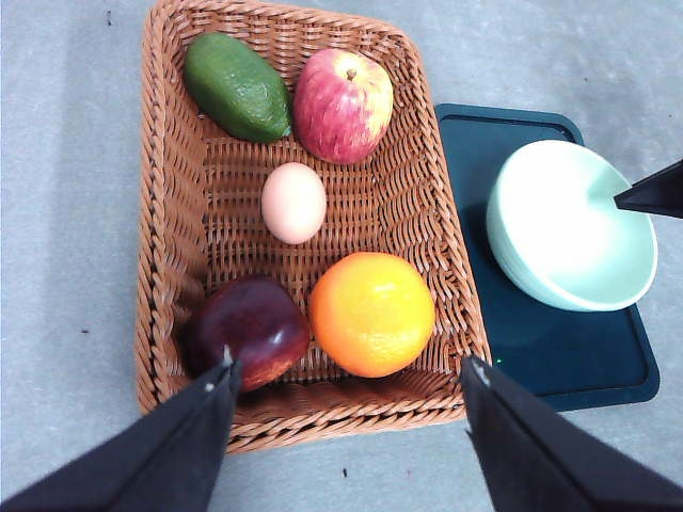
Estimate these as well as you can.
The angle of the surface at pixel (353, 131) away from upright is 23°.
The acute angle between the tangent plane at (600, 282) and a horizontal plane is 58°.
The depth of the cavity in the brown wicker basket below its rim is 57mm.
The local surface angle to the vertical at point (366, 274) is 71°.
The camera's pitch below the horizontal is 64°.
